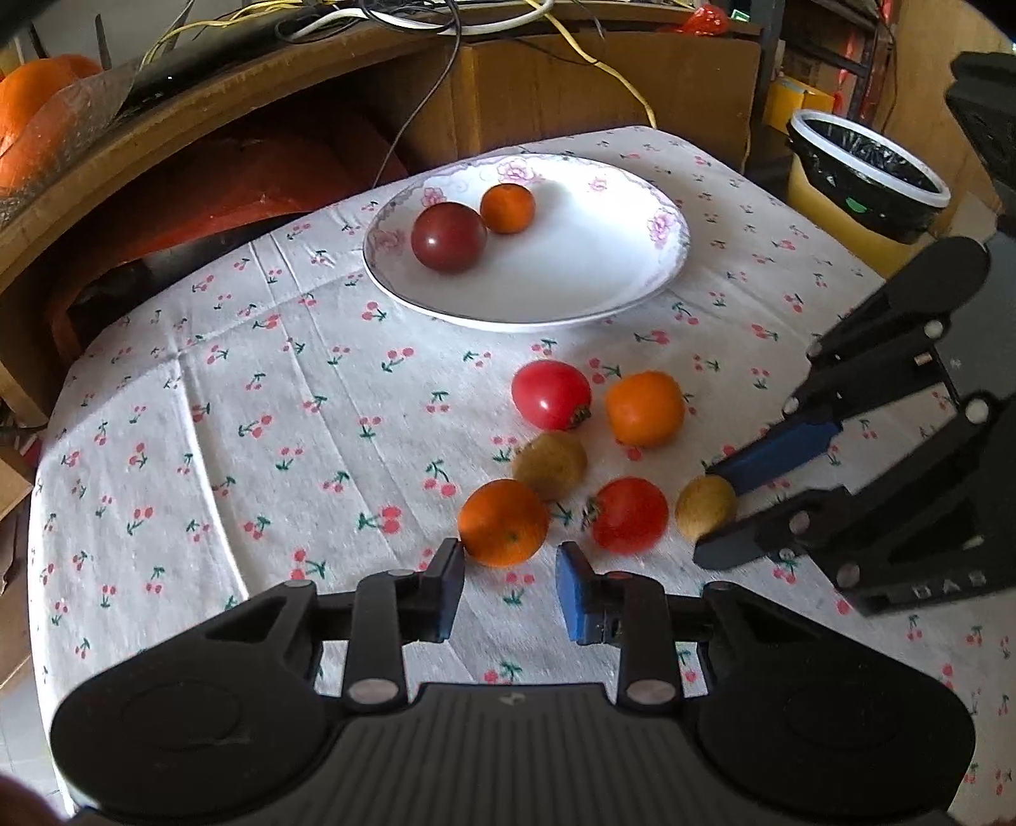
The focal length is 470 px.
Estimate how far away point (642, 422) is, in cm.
18.2
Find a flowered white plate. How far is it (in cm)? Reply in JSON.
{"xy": [604, 242], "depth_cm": 26.8}
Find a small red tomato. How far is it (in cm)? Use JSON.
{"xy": [552, 394], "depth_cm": 18.8}
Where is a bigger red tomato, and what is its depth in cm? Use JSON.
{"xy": [629, 509], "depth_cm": 15.8}
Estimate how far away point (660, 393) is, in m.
0.181
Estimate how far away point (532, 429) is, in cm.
20.5
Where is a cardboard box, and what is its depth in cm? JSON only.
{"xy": [788, 96], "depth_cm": 65.6}
